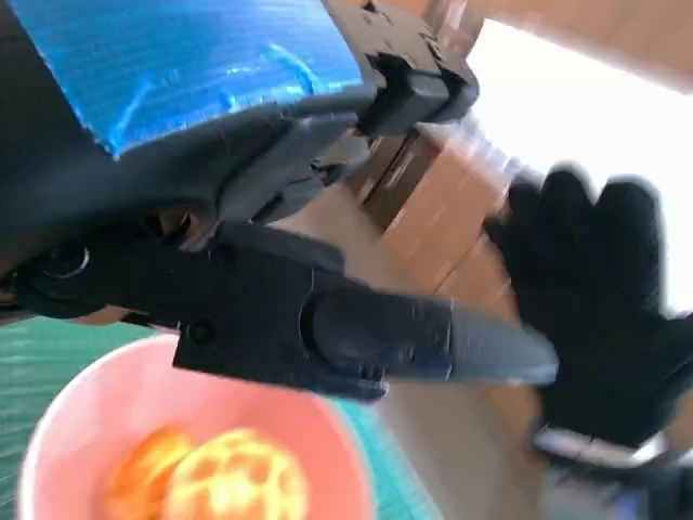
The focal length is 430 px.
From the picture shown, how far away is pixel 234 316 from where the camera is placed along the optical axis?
0.081 metres

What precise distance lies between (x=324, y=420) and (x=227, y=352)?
26.5cm

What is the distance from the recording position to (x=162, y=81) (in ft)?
0.176

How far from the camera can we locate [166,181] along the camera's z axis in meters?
0.063

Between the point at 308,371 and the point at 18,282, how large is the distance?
0.052 meters

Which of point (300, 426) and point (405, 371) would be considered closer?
point (405, 371)

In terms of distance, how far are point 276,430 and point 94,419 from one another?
0.133 metres

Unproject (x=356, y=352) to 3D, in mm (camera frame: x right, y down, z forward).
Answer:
(2, 18, 84)

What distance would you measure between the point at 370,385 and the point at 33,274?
6.4 cm

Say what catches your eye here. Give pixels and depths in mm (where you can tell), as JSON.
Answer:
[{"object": "bread", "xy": [229, 477]}, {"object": "bowl", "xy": [99, 416], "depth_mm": 257}]

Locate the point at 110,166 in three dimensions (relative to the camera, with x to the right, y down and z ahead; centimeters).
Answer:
(-3.0, -1.2, 5.4)

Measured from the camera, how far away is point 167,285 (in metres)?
0.078

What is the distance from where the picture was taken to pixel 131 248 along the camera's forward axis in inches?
2.87

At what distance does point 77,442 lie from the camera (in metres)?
0.240

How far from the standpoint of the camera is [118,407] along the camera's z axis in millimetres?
271

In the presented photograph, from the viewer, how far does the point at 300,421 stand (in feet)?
1.084

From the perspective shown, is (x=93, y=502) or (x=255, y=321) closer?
(x=255, y=321)

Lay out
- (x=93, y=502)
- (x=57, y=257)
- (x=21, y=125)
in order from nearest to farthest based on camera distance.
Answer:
(x=21, y=125)
(x=57, y=257)
(x=93, y=502)
